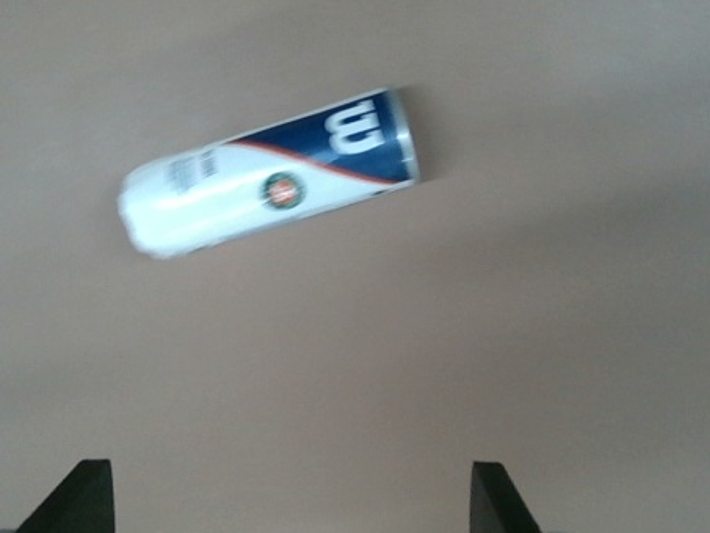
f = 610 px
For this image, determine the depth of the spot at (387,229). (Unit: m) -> It's 0.501 metres away.
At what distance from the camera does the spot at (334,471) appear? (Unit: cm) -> That's 55.0 centimetres.
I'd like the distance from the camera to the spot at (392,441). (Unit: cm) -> The depth is 54.2 centimetres.
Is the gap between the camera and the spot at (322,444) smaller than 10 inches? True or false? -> False
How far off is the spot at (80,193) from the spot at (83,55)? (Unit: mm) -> Roughly 111 millimetres.
